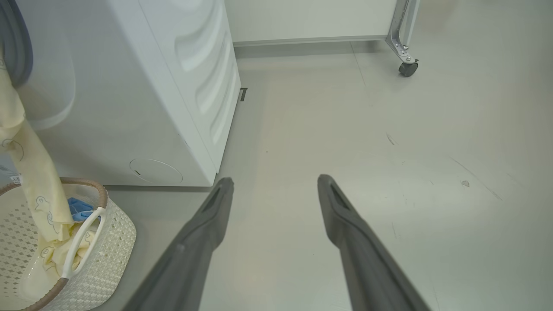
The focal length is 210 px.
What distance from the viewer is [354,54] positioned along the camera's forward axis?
880 millimetres

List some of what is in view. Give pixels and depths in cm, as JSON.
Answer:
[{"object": "basket", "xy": [112, 241], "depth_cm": 37.7}]

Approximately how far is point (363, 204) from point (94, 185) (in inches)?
21.35

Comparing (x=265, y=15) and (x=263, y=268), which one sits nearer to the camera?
(x=263, y=268)

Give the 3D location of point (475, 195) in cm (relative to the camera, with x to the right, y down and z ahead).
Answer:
(45.3, 9.2, 47.2)

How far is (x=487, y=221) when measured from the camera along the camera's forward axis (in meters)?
0.433

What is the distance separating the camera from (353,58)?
2.823 ft

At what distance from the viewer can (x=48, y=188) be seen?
14.82 inches

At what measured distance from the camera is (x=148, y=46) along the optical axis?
10.90 inches

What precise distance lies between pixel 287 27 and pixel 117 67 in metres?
0.680

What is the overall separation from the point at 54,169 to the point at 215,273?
36.0 centimetres

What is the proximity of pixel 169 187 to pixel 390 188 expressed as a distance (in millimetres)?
547

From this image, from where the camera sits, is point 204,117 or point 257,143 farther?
point 257,143

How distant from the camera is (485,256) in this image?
1.287 feet

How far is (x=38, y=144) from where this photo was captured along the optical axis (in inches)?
14.28

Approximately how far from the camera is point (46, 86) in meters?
0.315

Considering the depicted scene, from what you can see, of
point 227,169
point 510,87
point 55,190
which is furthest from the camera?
point 510,87

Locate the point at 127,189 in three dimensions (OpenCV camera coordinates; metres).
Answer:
(-0.389, 0.093, 0.552)
